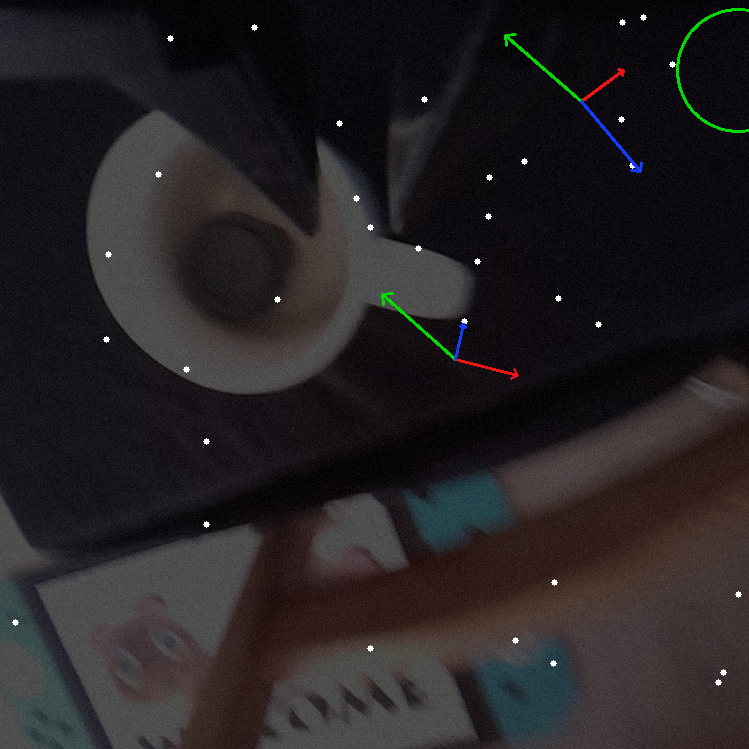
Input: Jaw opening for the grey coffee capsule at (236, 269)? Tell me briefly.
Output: Probably around 3.4 centimeters.
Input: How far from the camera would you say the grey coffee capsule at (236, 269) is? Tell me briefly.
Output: Somewhere near 23.6 centimeters.
